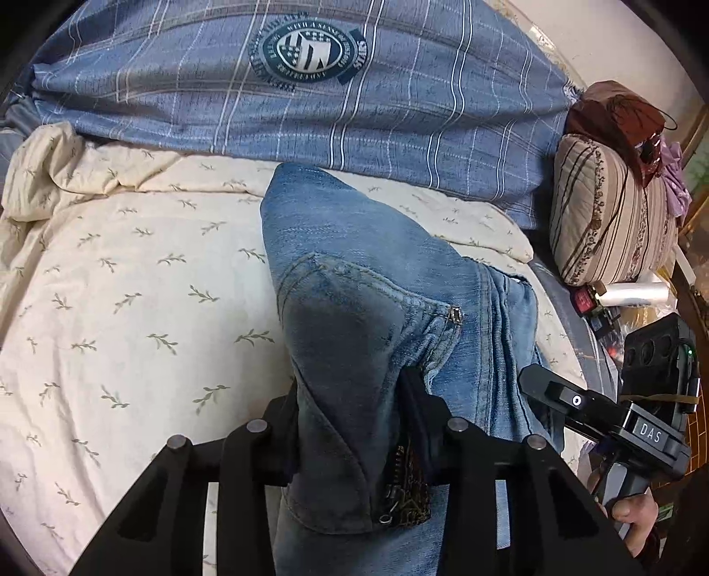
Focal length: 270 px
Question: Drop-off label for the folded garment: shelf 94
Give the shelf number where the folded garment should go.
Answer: Shelf 94

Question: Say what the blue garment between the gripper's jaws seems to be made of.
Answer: Denim fabric

Question: Please tell me the depth of the spot at [296, 128] as seen from the camera. Use m. Digits only.
Answer: 0.298

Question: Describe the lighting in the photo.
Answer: Fairly bright and even

Question: Would the cream bed sheet at [132, 288] be more than 0.3 m from the camera in this shot?
Answer: no

Question: In this image, which is closer: the spot at [358, 463] or the spot at [178, 375]?
Answer: spot at [358, 463]

Question: Find the depth of the blue plaid duvet at [309, 89]. Use m. Digits only.
Answer: 0.276

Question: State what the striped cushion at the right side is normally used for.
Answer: It is normally used for resting or leaning against comfortably.

